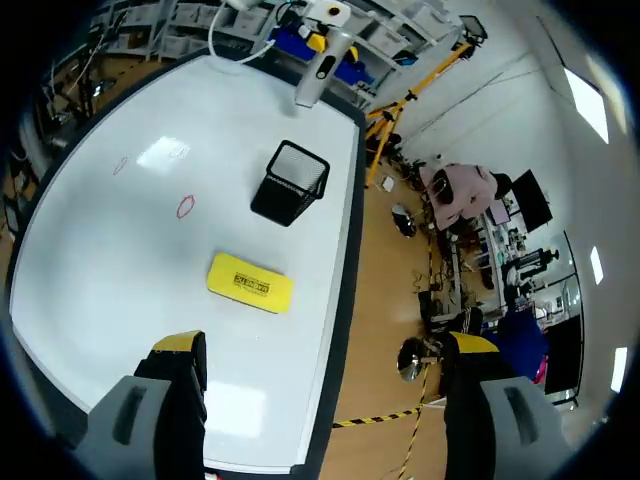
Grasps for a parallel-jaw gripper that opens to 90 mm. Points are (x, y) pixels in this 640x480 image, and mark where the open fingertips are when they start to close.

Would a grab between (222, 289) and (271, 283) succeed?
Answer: No

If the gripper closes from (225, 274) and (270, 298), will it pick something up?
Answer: No

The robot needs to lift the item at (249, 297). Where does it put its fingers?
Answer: [[241, 312], [255, 263]]

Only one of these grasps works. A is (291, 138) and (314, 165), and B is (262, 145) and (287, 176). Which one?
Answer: B

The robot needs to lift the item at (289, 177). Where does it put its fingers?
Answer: [[258, 175], [315, 208]]

